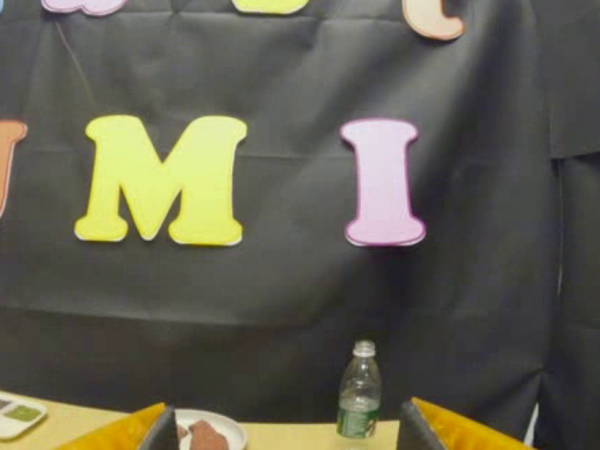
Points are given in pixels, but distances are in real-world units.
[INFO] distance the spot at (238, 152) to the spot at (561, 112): 785 millimeters
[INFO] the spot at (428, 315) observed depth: 935 millimeters
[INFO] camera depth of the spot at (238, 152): 913 millimeters
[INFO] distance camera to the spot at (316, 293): 889 millimeters
